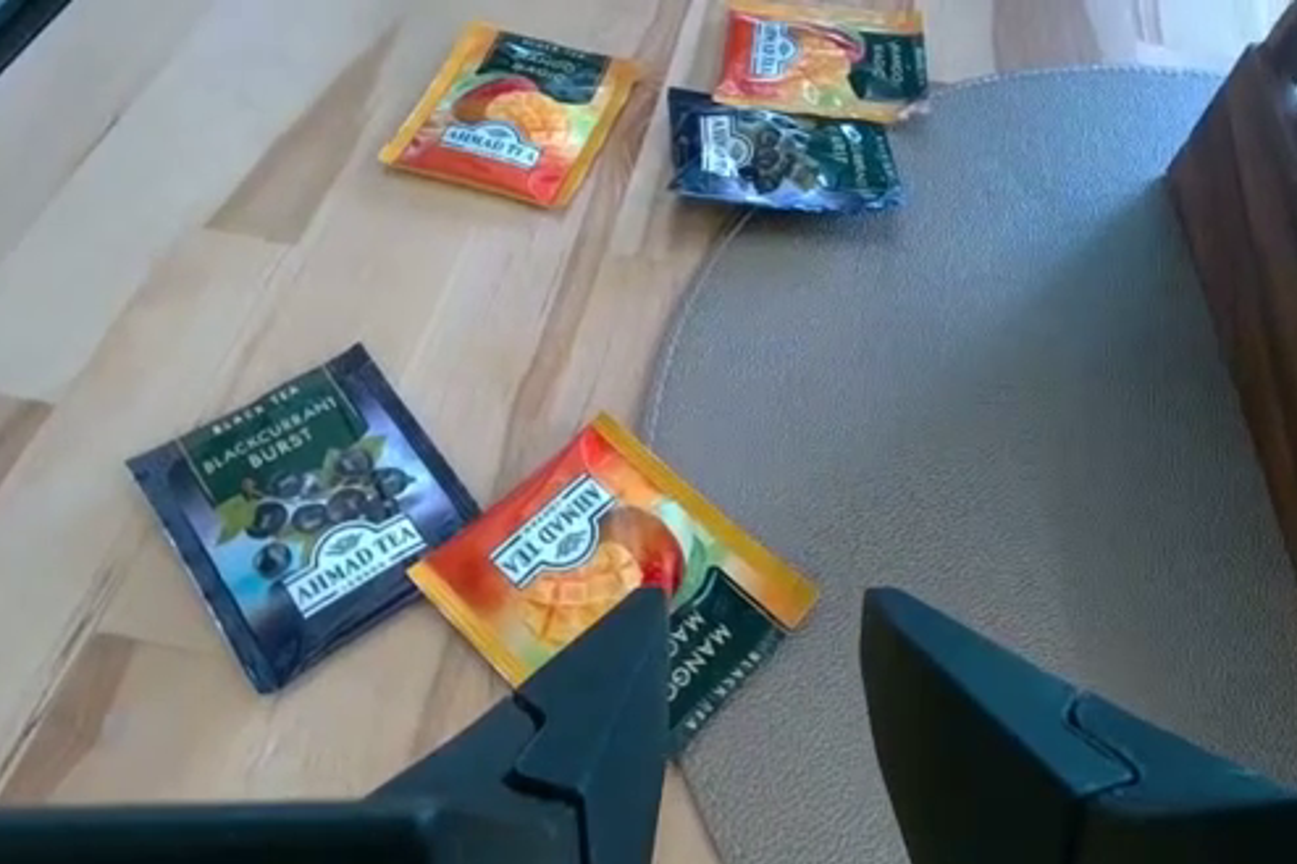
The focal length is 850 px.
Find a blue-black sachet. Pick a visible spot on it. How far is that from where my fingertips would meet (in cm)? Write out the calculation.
Where the fingertips would meet: at (782, 621), depth: about 10.9 cm
Blue-black sachet: at (295, 550), depth: about 20.6 cm
Ahead = object depth - fingertip depth = 20.6 - 10.9 = 9.7 cm
Right of the fingertips: about -10.9 cm
Down from the fingertips: about -0.1 cm
Total distance = sqrt(ahead^2 + right^2 + down^2) = sqrt(9.7^2 + (-10.9)^2 + (-0.1)^2) = 14.6 cm
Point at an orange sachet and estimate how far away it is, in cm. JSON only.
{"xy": [607, 563], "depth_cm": 20.6}
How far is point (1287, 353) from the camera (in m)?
0.233
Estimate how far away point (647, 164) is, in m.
0.287
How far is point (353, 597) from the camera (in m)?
0.201
